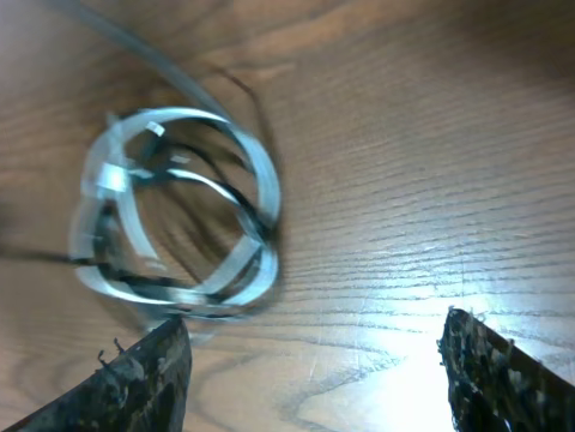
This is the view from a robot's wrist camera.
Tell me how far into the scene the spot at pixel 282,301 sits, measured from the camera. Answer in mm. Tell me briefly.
About 265 millimetres.
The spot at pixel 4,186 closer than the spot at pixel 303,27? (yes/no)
No
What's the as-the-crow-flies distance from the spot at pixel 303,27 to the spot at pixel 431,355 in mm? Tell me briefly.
Straight line: 203 millimetres.
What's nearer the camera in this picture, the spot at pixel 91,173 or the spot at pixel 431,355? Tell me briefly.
The spot at pixel 431,355 is the nearer one.
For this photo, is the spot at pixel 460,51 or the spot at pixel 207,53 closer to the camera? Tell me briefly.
The spot at pixel 460,51 is closer to the camera.
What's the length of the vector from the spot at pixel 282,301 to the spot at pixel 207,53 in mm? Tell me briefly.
Best guess: 172 millimetres.
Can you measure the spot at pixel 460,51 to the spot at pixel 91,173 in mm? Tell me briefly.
Around 299 millimetres, point to point.
